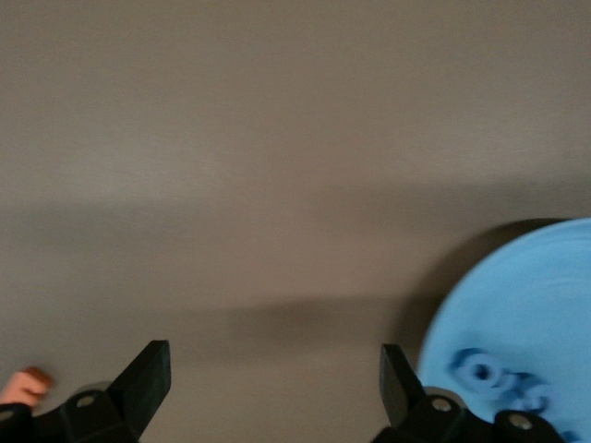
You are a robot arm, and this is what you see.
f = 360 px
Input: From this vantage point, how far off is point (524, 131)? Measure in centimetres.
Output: 21.5 cm
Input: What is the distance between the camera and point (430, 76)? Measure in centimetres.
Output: 21.4 cm
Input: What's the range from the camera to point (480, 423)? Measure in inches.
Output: 4.1 in
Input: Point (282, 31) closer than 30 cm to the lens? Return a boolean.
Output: true
